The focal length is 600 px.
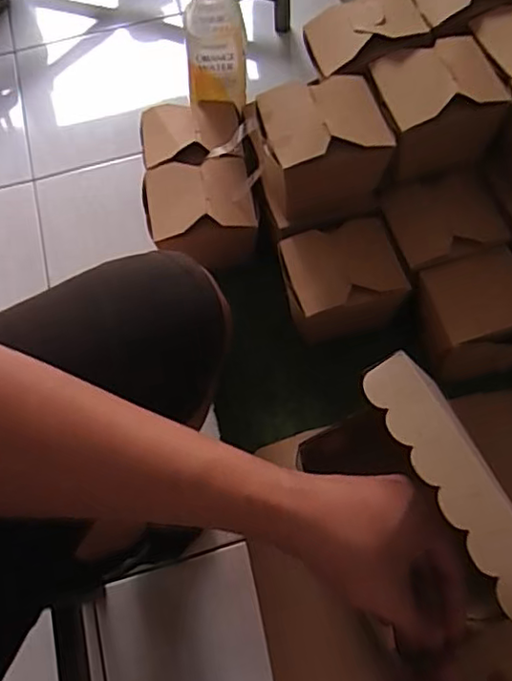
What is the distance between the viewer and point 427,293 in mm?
527

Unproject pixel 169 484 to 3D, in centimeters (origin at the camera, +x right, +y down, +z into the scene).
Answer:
(-4.8, 8.1, 34.0)

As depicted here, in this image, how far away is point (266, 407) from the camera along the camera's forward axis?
1.825 ft

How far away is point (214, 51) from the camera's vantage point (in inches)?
22.60

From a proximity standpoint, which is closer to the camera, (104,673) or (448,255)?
(448,255)

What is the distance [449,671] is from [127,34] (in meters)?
1.934

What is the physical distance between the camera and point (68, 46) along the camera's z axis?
1505mm

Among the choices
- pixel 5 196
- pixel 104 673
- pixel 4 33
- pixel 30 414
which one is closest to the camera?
pixel 30 414

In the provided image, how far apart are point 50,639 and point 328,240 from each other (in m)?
0.722

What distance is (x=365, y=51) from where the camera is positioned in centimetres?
51.8

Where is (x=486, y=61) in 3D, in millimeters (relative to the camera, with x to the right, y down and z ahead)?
(198, -240, 509)

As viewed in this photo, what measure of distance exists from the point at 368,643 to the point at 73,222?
3.424 ft

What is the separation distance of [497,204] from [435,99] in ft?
0.383

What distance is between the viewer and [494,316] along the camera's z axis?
19.74 inches

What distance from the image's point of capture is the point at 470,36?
51.7cm

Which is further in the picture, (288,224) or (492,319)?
(288,224)

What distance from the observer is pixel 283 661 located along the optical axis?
0.473 meters

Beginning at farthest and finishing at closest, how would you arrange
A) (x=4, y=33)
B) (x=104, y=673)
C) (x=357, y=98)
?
(x=4, y=33) → (x=104, y=673) → (x=357, y=98)

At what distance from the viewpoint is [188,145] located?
583mm

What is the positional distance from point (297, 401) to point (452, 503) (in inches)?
8.90

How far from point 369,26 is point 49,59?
4.029 ft

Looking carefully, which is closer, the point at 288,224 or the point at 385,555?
the point at 385,555

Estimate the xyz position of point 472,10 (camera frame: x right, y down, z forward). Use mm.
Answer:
(195, -298, 534)
